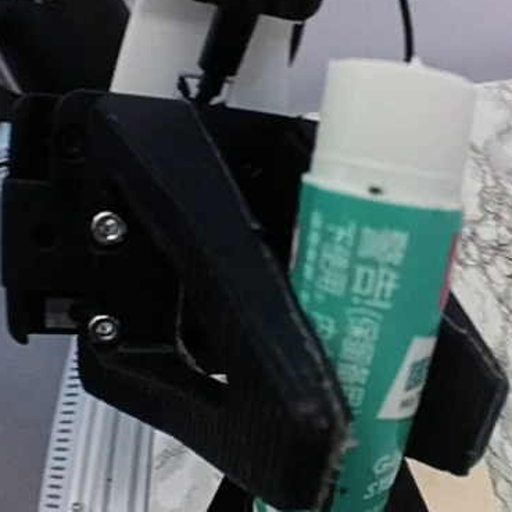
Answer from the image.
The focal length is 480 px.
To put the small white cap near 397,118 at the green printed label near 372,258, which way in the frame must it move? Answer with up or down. Down.
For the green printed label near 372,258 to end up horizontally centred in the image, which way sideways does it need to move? Left.
